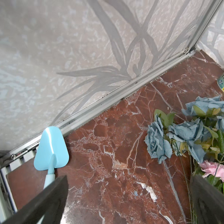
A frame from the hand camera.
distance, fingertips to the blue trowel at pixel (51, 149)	25.8 centimetres.
